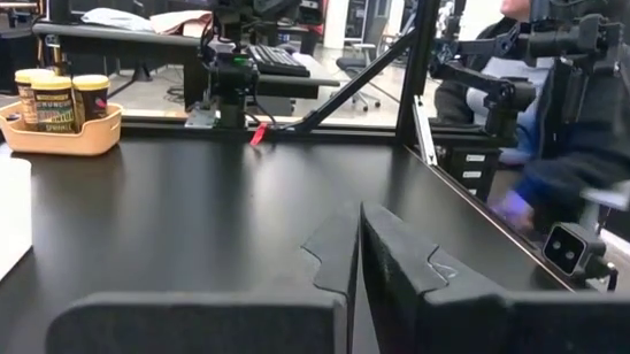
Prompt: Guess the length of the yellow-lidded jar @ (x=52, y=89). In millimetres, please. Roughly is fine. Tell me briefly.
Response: around 82 mm

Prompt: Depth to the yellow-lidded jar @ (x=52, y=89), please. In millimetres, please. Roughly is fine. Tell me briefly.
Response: Estimated at 540 mm.

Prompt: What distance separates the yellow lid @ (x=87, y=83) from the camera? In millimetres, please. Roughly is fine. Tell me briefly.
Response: Roughly 563 mm from the viewpoint.

